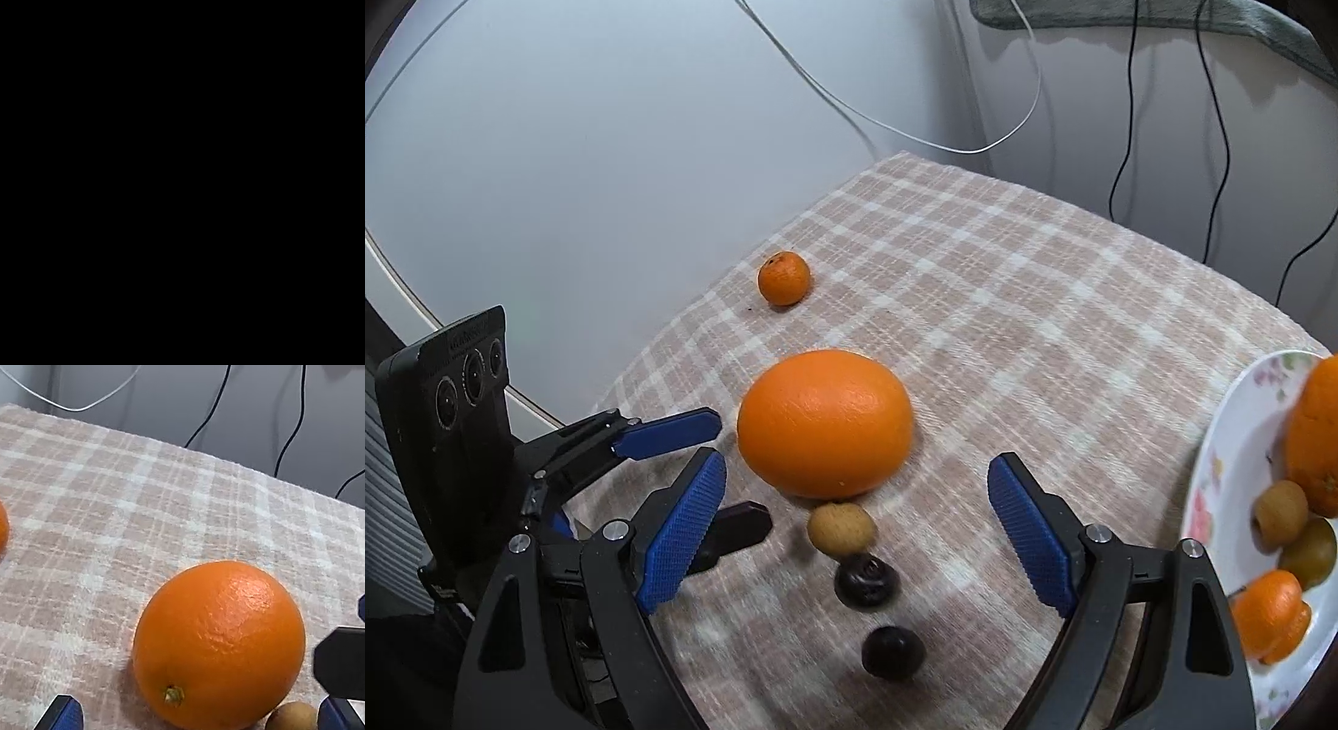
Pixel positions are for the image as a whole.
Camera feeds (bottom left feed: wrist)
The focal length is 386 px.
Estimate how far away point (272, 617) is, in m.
0.129
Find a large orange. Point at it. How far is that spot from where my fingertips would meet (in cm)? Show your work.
Where the fingertips would meet: at (202, 699), depth ≈ 13.1 cm
Large orange: at (220, 646), depth ≈ 11.9 cm
Ahead = object depth − fingertip depth = 11.9 − 13.1 = -1.2 cm
Right of the fingertips ≈ 0.6 cm
Down from the fingertips ≈ -2.0 cm
Total distance = √(ahead² + right² + down²) = √((-1.2)² + 0.6² + (-2.0)²) = 2.4 cm
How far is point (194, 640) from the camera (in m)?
0.120
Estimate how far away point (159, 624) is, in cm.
12.6
